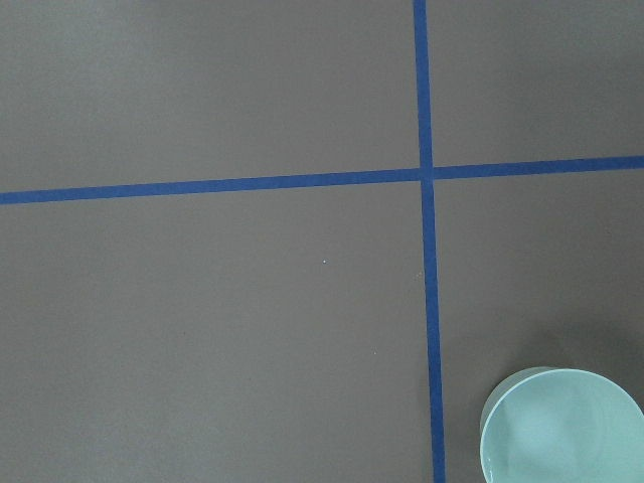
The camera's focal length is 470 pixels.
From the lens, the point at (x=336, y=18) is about 37.8 centimeters away.
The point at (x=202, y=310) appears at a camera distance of 39.3 centimeters.
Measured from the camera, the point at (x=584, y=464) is 37.4 centimeters away.
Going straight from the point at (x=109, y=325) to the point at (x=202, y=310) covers 8.3 centimeters.
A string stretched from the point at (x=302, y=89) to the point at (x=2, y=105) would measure 26.0 centimeters.
